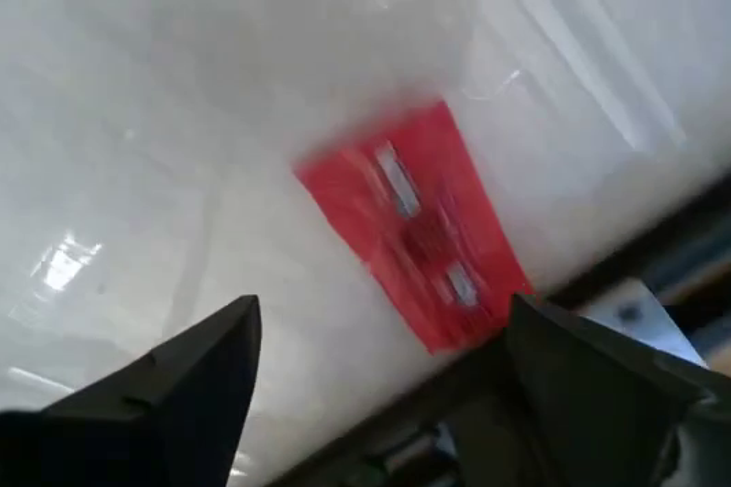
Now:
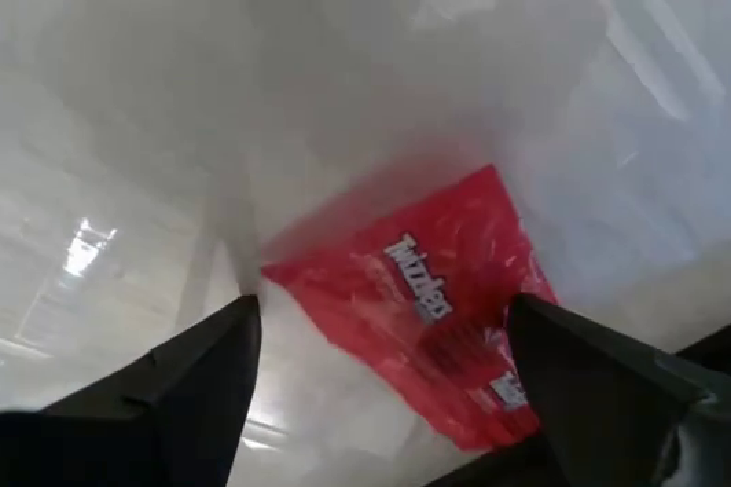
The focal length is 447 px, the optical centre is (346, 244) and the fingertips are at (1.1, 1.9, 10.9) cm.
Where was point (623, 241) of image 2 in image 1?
[543, 164]
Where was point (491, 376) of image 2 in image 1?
[451, 272]
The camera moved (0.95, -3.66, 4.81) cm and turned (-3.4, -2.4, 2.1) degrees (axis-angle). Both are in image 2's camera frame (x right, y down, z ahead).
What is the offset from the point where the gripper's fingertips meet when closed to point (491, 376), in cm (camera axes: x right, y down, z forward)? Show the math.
Match in image 1: (451, 272)
Lens distortion: small
Without the rotation = (451, 272) rotated by (3.4, 2.4, -2.1) degrees = (471, 241)
Shift in y = 241 - 376 = -135 px
Pixels from centre = 241 - 244 = -3 px
Depth = (focal length * move down - pixels from centre * move ahead) / shift = (447 * (-3.66) - (-3) * 4.81) / (-135) = (-1636.02 - (-14.43)) / (-135) = -1621.59 / (-135) = 12.0 cm
Right of the camera = (x - centre x) * depth / focal length = (491 - 346) * 12.0 / 447 = 3.9 cm
Down from the camera = (y - centre y) * depth / focal length = (376 - 244) * 12.0 / 447 = 3.5 cm
From the fingertips = (right, down, depth) - fingertips = (3.9, 3.5, 12.0) - (1.1, 1.9, 10.9) = (2.8, 1.6, 1.1) cm
Would closing now pinch that exact spot? no
